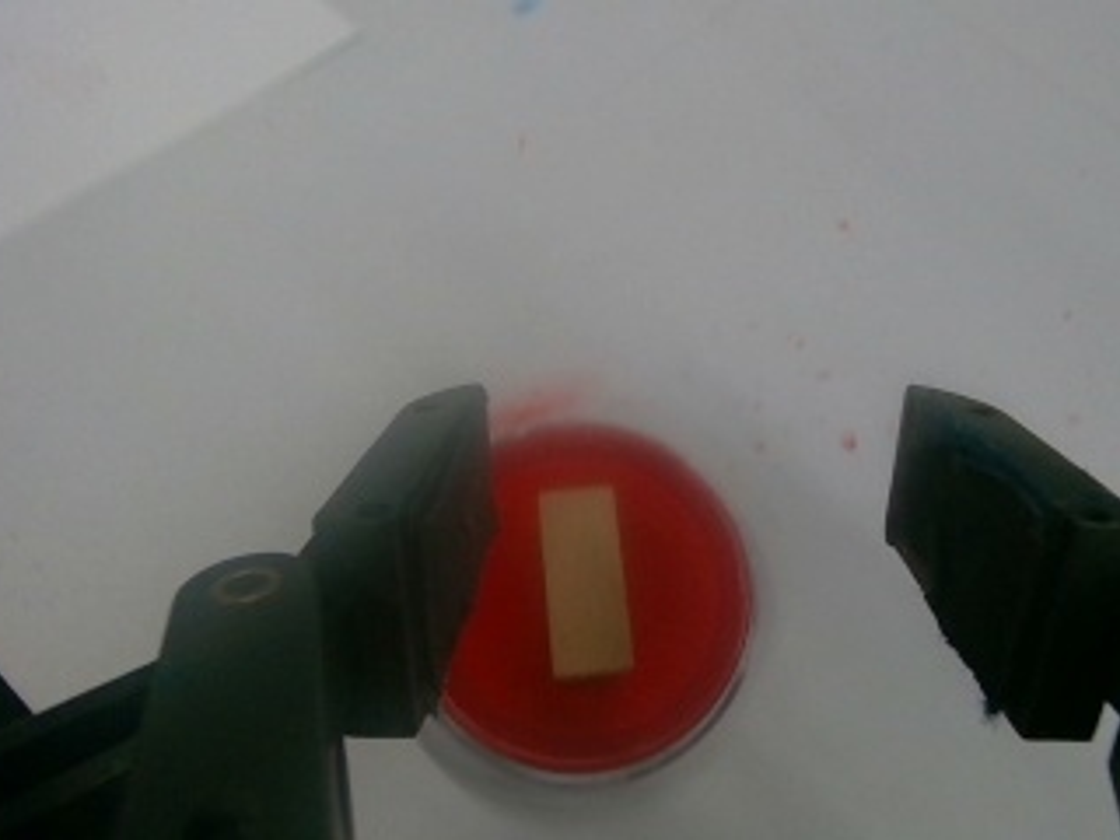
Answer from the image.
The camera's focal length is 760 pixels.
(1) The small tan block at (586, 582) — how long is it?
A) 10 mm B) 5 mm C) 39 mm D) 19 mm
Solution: C) 39 mm
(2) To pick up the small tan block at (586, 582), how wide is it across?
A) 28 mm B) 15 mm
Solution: B) 15 mm
